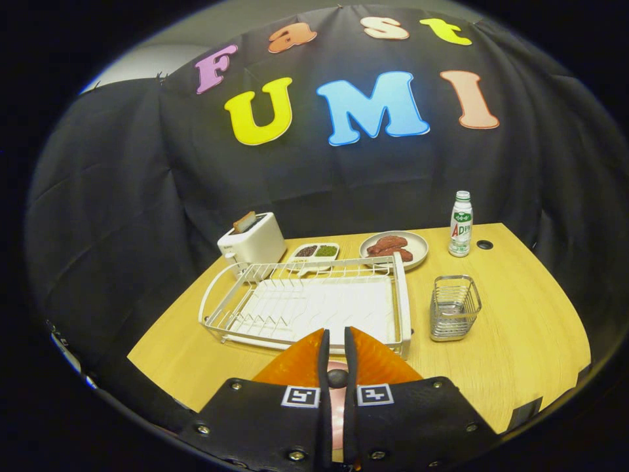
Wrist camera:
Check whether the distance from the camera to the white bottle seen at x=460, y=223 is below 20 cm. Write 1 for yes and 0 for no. 0
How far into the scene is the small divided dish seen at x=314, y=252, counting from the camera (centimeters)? About 71.0 cm
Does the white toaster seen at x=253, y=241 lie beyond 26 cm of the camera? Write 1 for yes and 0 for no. 1
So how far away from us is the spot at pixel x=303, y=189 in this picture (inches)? About 31.3 in
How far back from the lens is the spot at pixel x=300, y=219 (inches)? About 33.9 in
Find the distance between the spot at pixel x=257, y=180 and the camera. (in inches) About 32.4 in
